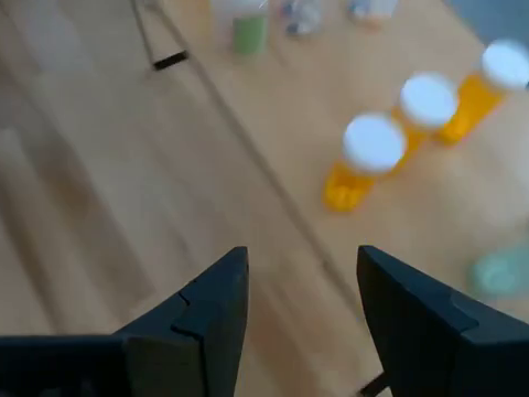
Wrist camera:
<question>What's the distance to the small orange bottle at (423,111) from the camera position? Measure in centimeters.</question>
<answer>~15.8cm</answer>
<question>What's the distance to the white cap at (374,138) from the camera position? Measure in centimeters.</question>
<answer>~15.3cm</answer>
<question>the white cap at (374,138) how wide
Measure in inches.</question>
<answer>~1.1in</answer>
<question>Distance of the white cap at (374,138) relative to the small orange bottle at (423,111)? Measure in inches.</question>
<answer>~1.1in</answer>
